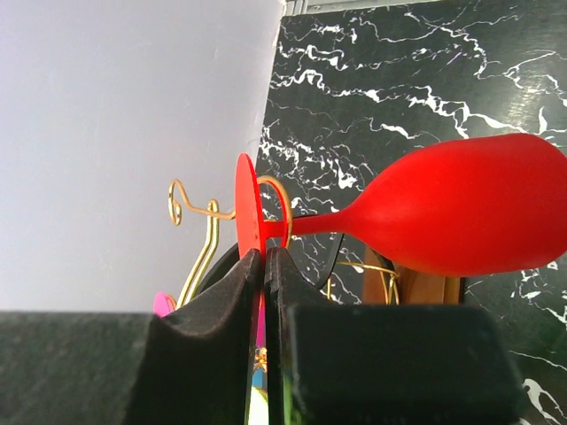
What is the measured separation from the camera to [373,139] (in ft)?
1.545

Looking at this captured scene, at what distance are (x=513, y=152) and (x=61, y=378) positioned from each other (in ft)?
0.694

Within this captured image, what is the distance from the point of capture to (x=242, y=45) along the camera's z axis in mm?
673

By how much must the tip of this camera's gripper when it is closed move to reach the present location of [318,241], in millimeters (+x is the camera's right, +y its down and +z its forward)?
(65, 25, 428)

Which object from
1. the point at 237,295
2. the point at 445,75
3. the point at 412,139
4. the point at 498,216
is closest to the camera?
the point at 237,295

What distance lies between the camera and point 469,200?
0.555 ft

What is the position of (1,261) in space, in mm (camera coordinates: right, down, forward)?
(-514, 83, 626)

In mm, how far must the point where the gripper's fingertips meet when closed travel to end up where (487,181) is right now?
116

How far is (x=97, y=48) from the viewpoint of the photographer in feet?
1.862

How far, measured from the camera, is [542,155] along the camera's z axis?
7.02 inches

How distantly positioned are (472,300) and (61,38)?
26.79 inches

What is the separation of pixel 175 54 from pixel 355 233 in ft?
1.906

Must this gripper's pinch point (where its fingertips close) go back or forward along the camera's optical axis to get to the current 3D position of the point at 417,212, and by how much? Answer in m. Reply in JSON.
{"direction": "forward", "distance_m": 0.023}

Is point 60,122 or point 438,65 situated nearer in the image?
point 438,65

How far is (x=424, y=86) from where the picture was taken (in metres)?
0.402

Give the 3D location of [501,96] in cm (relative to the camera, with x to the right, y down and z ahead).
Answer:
(20.9, -11.4, 33.1)

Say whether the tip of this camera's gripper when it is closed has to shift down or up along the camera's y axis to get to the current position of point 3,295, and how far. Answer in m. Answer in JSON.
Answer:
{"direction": "down", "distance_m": 0.134}

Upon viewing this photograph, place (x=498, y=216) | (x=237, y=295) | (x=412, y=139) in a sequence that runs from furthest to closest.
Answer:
(x=412, y=139) > (x=498, y=216) > (x=237, y=295)

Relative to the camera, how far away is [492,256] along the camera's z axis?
0.174 metres

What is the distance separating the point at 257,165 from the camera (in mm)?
760

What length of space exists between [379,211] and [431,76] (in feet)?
0.948

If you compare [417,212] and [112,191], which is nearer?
[417,212]

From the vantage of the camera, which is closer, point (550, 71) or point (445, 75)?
point (550, 71)

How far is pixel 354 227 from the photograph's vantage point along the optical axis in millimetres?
186

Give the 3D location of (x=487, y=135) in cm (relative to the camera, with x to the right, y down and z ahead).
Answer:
(20.2, -8.0, 34.3)

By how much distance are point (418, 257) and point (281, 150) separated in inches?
20.45

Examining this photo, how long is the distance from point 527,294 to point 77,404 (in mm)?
377
